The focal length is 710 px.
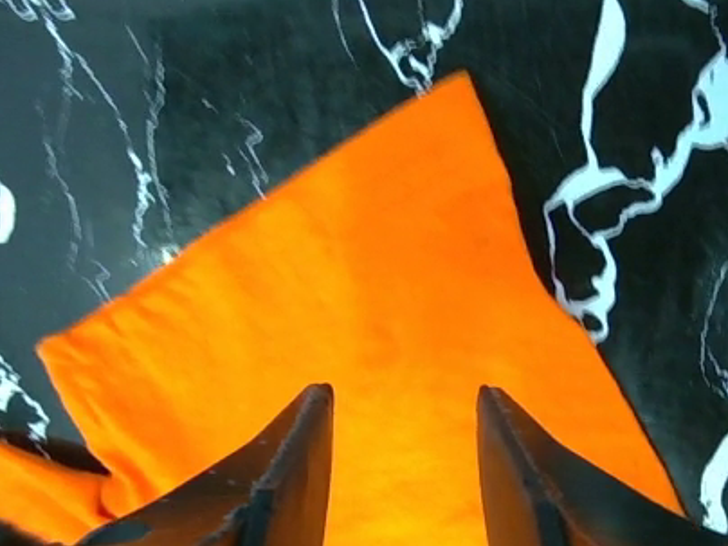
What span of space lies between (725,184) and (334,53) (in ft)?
0.334

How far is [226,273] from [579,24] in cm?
11.7

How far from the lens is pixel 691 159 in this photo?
0.532 feet

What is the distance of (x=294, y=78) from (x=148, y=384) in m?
0.108

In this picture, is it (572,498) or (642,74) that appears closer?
(572,498)

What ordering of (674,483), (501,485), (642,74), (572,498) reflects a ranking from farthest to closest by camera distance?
(674,483), (642,74), (501,485), (572,498)

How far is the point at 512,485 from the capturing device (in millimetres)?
96

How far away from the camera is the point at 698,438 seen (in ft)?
0.580

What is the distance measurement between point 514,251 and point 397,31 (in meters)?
0.063

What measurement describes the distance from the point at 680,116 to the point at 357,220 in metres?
0.084

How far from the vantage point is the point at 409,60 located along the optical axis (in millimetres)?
179

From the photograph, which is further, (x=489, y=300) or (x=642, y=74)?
(x=489, y=300)

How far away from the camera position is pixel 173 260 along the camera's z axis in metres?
0.217

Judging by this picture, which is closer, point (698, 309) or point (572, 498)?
point (572, 498)

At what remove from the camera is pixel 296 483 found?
0.100 m

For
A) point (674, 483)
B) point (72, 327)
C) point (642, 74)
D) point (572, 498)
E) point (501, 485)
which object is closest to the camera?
point (572, 498)

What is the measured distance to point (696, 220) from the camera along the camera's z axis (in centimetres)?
16.5

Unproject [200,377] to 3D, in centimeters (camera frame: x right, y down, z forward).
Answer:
(-5.0, 3.3, 22.1)

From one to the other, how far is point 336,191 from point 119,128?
0.070m

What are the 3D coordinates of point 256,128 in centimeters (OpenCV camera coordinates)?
(-2.9, -3.9, 19.8)

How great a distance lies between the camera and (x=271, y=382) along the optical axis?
8.37 inches

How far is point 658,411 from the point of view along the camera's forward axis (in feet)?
0.587

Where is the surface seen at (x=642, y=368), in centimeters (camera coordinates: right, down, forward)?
(7.2, 2.5, 17.8)
